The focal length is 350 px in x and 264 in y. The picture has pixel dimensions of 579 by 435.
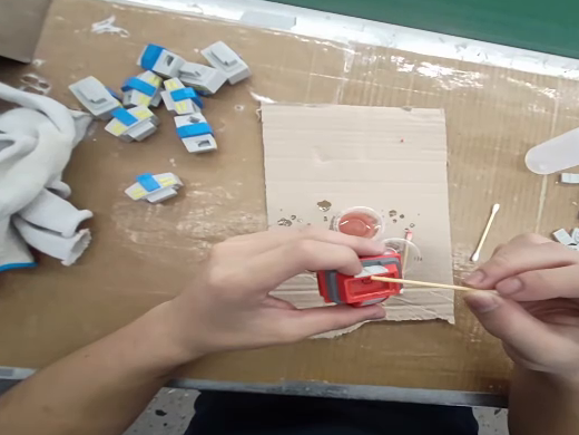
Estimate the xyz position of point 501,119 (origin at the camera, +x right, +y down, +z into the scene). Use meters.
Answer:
(0.192, -0.118, 0.295)

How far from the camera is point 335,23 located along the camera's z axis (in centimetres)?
31.8

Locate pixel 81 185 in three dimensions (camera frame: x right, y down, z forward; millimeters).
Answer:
(-159, -32, 312)

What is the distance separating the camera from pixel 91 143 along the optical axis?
31.3 cm

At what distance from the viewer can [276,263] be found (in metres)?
0.156

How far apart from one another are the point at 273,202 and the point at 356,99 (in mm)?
138

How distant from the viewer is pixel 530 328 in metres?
0.134

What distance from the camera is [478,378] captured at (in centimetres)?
26.8

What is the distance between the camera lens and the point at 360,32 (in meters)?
0.315

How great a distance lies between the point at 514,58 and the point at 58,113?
38.2 cm

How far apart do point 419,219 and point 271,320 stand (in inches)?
6.75

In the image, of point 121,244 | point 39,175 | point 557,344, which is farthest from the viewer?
point 121,244

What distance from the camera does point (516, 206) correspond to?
28.4cm

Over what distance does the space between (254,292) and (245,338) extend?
0.150 ft

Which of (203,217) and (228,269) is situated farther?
(203,217)

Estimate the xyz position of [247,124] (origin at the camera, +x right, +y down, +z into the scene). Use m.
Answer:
(-0.032, -0.100, 0.307)

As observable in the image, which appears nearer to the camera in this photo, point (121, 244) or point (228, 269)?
point (228, 269)

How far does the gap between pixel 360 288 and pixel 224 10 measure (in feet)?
1.071

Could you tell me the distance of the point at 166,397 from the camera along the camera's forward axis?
101.2 cm

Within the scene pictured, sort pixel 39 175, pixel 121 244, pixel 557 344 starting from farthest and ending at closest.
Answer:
pixel 121 244, pixel 39 175, pixel 557 344

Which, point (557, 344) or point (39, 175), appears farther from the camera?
point (39, 175)

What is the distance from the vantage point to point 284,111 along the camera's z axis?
0.302 m

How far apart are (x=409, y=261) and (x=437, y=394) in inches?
6.16
